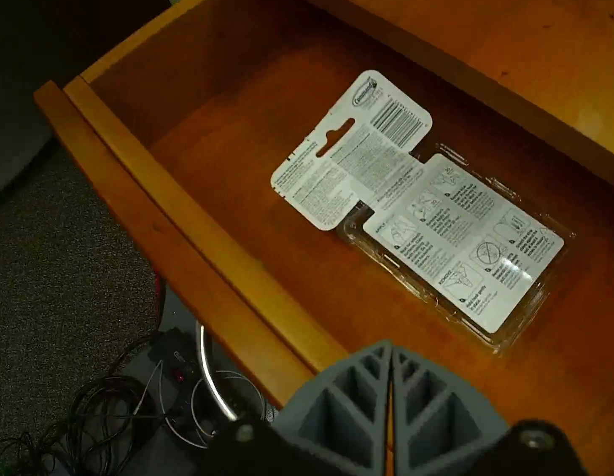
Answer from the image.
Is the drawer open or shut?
Open
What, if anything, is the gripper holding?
The gripper is not holding anything.
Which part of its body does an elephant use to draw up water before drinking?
An elephant uses its trunk to draw up water.
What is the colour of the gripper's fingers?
Grey
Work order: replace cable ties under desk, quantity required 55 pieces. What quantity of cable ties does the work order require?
55 pieces
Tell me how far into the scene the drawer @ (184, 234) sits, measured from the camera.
Roughly 19.8 centimetres.
